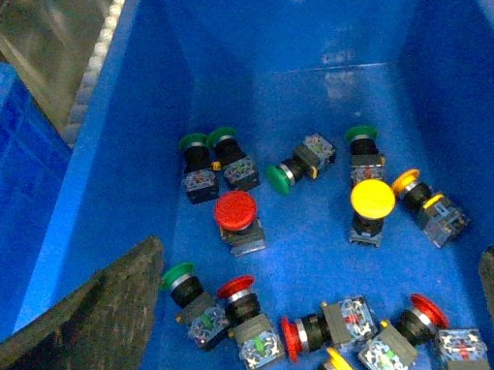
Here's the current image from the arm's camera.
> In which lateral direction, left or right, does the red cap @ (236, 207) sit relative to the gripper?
left
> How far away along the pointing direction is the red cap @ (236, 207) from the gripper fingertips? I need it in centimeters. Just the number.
22.3
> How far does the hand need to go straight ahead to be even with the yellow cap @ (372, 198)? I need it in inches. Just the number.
8.6
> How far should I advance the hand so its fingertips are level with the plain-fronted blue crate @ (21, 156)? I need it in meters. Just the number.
0.240
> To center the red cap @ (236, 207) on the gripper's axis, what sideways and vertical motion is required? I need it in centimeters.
left: 5.2; down: 14.8
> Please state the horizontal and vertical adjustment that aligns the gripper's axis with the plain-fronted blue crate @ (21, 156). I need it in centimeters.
left: 25.4; down: 10.2
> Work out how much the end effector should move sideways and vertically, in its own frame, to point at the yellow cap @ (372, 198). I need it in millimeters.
right: 75; down: 135
